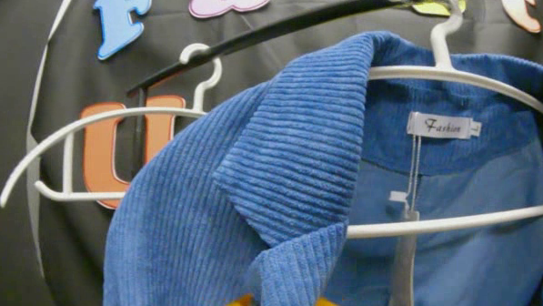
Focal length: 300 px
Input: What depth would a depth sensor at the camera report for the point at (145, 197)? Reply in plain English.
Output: It's 132 mm away.
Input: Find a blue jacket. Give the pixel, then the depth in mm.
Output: (211, 198), 132 mm
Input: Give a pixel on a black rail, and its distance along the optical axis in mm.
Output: (286, 25), 213 mm
